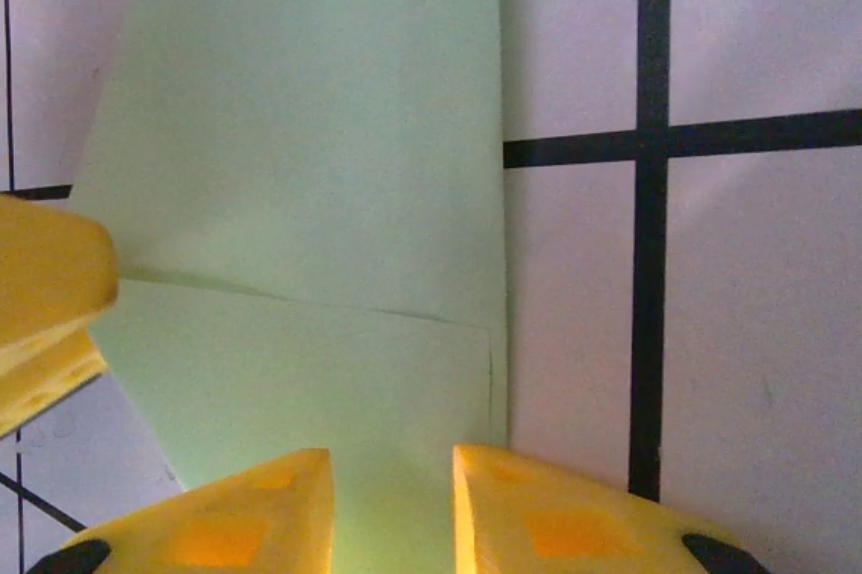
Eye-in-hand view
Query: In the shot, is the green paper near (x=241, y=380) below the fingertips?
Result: No.
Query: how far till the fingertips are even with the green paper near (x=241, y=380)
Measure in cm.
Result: Close to 2.8 centimetres.
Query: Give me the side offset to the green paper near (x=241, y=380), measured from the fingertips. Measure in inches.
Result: Best guess: 1.1 inches left.
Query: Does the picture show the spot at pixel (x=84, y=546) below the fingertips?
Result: Yes.
